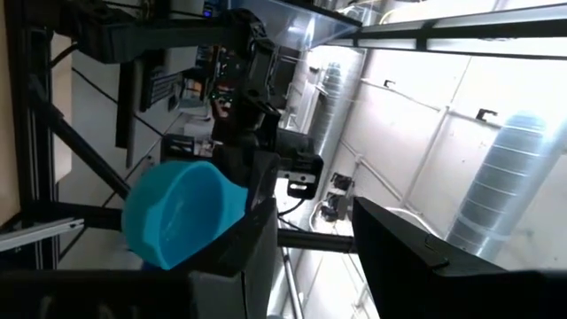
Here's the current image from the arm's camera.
Along the approach direction, how far is the blue cup past the fingertips? I need it in m.
0.059 meters

lateral delta fingertips to the blue cup
I need it in m.
0.071 meters to the left

